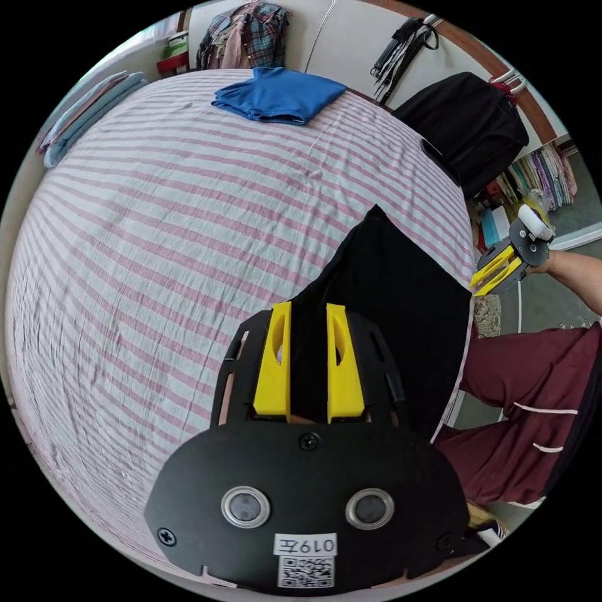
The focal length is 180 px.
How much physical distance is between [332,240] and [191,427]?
31.2 centimetres

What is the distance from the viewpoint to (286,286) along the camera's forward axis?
0.210 metres

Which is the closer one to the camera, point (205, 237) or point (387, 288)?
point (205, 237)

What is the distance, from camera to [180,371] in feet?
0.569

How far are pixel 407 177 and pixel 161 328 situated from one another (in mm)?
495

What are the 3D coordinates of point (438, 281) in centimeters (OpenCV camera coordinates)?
(22.5, -3.8, 24.2)

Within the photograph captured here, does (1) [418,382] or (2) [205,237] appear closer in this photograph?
(2) [205,237]

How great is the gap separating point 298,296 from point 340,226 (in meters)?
0.121

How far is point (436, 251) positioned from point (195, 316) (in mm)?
402

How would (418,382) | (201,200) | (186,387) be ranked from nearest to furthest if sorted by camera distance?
(186,387) < (201,200) < (418,382)

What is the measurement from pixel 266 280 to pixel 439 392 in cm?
33.5

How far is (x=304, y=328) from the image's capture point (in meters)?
0.197

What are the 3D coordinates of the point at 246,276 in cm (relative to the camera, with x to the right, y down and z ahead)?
(-6.8, -3.4, 20.1)

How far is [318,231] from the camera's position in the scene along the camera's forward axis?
22.5 cm

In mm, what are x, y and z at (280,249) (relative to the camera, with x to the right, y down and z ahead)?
(-29, -69, 212)

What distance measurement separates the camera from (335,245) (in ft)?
0.747

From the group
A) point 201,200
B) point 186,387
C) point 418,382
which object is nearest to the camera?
point 186,387

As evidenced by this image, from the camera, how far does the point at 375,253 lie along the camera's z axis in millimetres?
224

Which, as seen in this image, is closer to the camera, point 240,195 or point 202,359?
point 202,359

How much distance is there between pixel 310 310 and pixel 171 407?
220mm

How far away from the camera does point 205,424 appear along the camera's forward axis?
0.171 meters

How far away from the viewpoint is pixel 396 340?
22.5 cm

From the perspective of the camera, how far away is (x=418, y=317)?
0.772 feet
